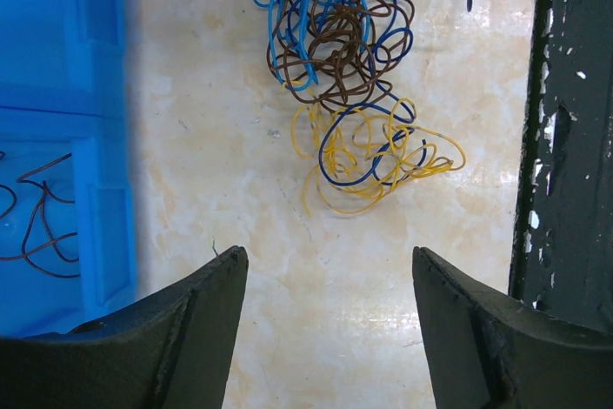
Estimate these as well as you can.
In order to align with the blue bin at column 36, row 47, should the arm translate left or right?
Answer:
Pretty sure it's left.
In order to align with the blue tray at column 14, row 302, should the arm translate left or right?
Answer:
Pretty sure it's left.
Determine the axial distance between the fingertips and the blue bin at column 36, row 47. No need to be exact.
Answer:
I'd say 0.17 metres.
